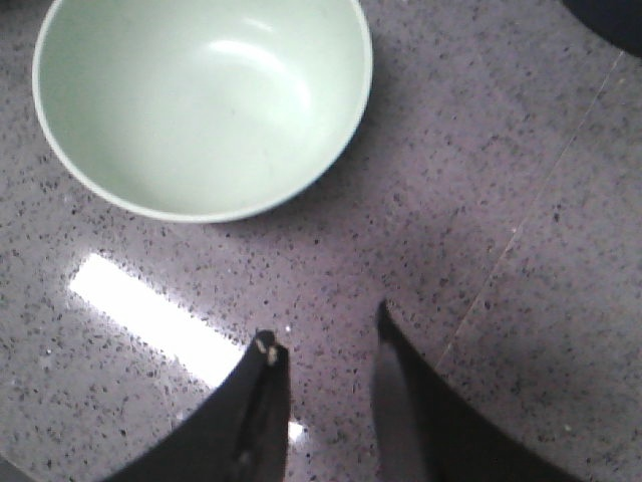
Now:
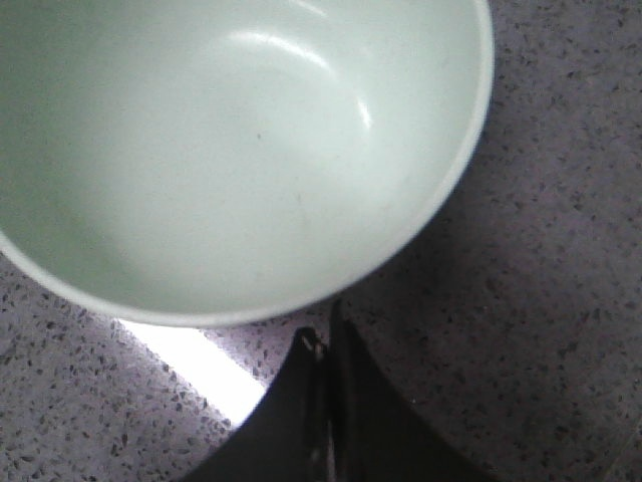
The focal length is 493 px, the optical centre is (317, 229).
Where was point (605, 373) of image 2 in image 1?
[469, 244]
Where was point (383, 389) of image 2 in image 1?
on the gripper
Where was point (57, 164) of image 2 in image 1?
[107, 137]
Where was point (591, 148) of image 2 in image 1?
[456, 104]
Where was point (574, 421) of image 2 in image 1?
[451, 275]
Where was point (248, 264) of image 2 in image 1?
[237, 196]
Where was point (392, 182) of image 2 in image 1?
[326, 134]
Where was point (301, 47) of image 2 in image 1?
[258, 49]
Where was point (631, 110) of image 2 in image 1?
[482, 77]
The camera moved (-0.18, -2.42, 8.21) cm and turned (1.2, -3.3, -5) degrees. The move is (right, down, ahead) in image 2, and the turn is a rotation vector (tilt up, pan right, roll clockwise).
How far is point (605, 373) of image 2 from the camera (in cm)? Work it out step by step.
In image 1: (469, 244)
Lens distortion: small
Without the rotation = (469, 244) rotated by (-1.2, 3.3, 5) degrees = (498, 269)
Disparity in x = 498 - 605 = -107 px
Pixels from centre = 498 - 317 = 181 px
Depth = (focal length · move right - pixels from centre · move ahead) / disparity = (493 · (-0.18) - 181 · 8.21) / (-107) = (-88.74 - 1486.01) / (-107) = -1574.75 / (-107) = 14.7 cm
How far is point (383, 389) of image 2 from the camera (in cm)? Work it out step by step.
In image 1: it moves with the camera, so can't triangulate
Estimated depth ≈ 8.5 cm
